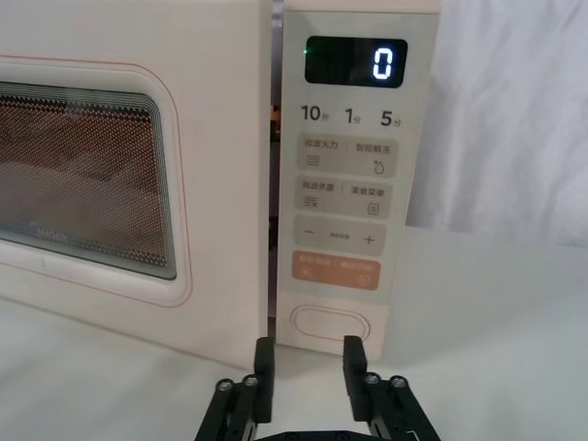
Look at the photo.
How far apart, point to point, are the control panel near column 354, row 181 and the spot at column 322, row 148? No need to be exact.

3 cm

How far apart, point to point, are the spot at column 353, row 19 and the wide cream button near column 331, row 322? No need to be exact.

20 cm

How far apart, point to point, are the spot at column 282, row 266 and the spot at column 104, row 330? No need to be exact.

18 cm

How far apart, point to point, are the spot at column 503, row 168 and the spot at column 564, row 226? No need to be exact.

13 cm

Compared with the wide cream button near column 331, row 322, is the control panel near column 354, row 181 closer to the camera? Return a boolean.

true

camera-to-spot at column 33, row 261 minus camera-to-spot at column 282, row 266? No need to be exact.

Approximately 4 cm.

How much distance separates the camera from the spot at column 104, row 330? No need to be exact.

The camera is 32 cm from the spot at column 104, row 330.

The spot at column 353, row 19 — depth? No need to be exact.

Its depth is about 20 cm.

